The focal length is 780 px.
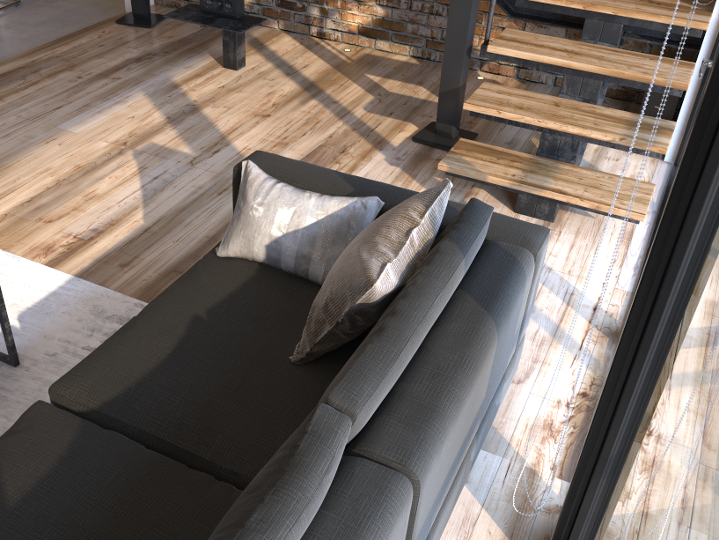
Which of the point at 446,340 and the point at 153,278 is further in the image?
the point at 153,278

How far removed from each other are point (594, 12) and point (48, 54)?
3188 millimetres

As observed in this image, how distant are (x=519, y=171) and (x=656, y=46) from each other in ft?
5.30

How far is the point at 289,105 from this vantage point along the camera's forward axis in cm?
435

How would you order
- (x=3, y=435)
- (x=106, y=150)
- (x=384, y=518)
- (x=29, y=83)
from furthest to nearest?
1. (x=29, y=83)
2. (x=106, y=150)
3. (x=3, y=435)
4. (x=384, y=518)

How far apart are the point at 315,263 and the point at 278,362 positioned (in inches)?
14.3

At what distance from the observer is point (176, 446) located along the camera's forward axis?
181 cm

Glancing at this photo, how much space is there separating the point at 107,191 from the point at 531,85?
2.67 m

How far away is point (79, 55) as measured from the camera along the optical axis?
478 centimetres

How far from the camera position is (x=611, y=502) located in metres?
1.20

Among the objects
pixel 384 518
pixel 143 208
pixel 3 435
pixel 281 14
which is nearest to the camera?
pixel 384 518

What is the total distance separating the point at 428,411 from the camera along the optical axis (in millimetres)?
1617

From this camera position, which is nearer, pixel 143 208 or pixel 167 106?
pixel 143 208

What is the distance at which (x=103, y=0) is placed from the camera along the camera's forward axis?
21.0 ft

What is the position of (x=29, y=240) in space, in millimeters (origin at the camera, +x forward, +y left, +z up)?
(3080, 1324, 121)

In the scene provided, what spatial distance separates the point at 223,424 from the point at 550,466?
1.01m

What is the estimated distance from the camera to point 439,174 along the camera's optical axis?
3.77 metres

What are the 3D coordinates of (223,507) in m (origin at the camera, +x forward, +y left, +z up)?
(1.65, 0.29, -0.51)

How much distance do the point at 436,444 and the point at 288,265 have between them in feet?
2.92

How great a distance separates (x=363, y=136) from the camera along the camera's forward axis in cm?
407

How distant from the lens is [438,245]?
6.46 ft

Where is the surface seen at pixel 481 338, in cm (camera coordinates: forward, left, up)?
(184, -29, -16)

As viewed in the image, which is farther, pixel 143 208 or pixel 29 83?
pixel 29 83
